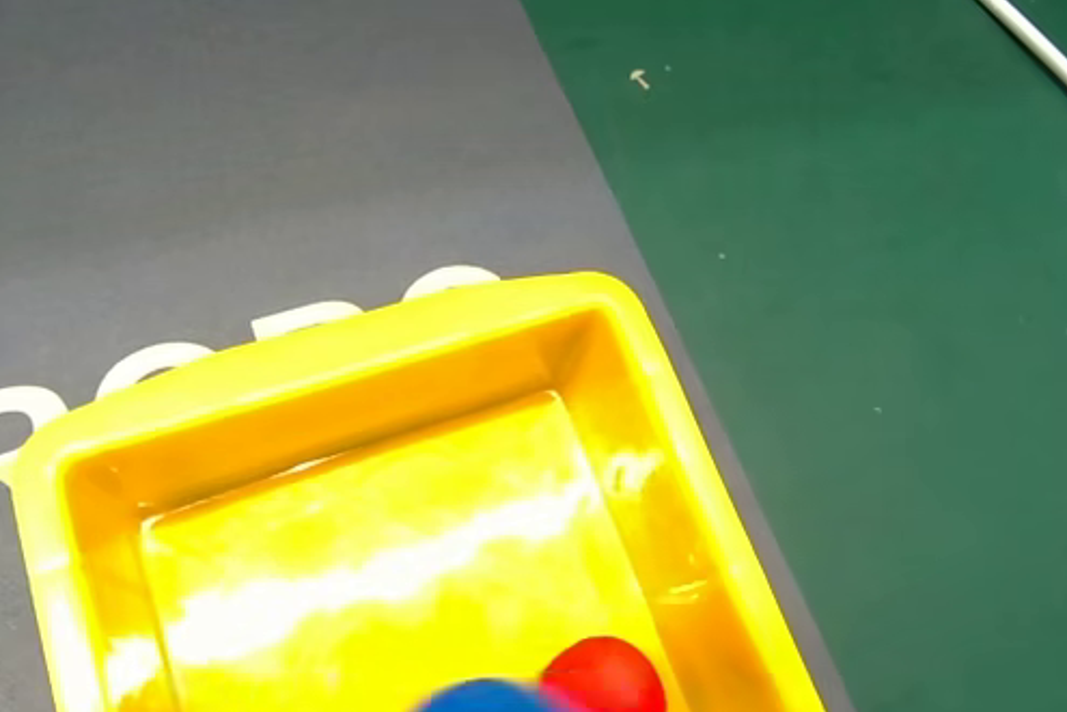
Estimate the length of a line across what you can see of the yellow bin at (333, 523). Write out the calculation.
Actual size ≈ 15.7 cm
Edge pixels: (56, 700), (755, 556)
Size in pixels = √((755 − 56)² + (700 − 556)²) = 714 px
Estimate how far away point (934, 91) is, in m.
0.350
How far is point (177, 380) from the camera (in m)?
0.181
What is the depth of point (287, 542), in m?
0.221
